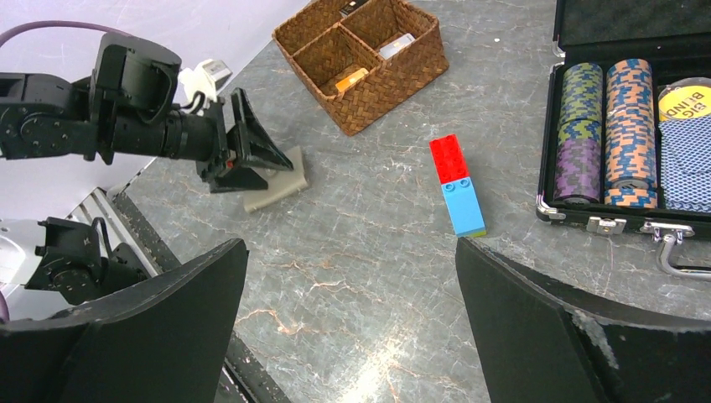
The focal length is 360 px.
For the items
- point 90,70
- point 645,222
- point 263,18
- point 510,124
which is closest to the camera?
point 645,222

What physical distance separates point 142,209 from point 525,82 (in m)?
0.654

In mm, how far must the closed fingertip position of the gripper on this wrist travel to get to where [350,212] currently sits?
328

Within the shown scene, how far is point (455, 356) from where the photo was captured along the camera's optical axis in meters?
0.347

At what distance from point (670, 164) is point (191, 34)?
804 millimetres

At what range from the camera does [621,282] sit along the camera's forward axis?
327mm

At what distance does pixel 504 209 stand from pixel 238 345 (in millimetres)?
356

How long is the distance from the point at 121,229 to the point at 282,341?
16.33 inches

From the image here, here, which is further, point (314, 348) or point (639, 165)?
point (314, 348)

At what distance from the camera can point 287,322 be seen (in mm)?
430

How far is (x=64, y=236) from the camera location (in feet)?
1.460

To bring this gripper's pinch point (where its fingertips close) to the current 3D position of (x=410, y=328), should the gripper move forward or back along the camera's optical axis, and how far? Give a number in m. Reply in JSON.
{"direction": "forward", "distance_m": 0.226}

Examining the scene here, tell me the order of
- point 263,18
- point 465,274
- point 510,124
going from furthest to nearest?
point 263,18 → point 510,124 → point 465,274

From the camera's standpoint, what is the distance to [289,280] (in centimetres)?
46.0

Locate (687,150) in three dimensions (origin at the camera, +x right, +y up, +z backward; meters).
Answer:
(0.311, 0.049, -0.334)

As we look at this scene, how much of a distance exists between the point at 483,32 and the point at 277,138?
0.368 m

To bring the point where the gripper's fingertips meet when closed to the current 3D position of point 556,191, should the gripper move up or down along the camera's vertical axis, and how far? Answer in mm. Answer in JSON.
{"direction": "up", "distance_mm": 28}

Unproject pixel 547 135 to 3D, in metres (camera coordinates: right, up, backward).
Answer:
(0.210, 0.073, -0.389)

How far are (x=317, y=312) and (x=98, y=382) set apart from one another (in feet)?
1.218

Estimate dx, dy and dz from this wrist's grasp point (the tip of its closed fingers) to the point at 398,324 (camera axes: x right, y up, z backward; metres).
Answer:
(0.049, -0.111, -0.232)

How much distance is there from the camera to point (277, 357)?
16.27 inches

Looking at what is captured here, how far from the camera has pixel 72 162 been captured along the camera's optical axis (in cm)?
69.6

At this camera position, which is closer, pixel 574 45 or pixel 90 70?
pixel 574 45

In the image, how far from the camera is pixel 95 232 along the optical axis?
48.8 cm

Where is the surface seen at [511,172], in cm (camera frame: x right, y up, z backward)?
(18.4, 3.6, -42.2)

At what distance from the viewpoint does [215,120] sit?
435 millimetres
